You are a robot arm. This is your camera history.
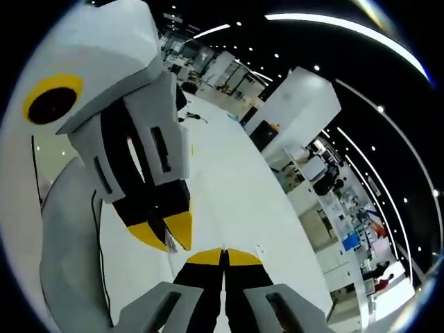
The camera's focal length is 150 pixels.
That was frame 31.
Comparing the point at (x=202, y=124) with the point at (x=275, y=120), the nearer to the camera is the point at (x=202, y=124).
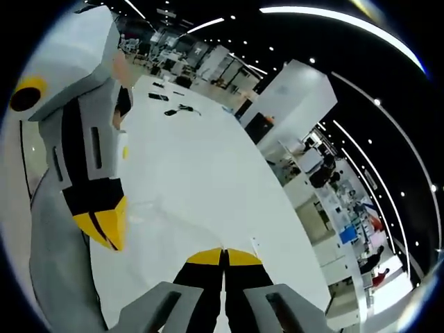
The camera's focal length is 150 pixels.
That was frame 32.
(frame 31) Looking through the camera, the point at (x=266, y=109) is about 289.4 cm away.
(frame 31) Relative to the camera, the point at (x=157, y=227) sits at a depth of 9.9 cm.
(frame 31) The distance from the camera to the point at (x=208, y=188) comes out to 64.6 cm.
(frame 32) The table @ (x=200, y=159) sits 71.8 cm from the camera.
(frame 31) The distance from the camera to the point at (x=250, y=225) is 64.6 cm.
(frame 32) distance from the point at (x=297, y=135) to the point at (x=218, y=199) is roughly 288.4 cm
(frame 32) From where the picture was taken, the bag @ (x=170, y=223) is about 41.8 cm away.
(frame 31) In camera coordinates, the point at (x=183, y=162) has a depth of 7.7 cm.
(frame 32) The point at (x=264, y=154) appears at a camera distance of 293.4 cm.
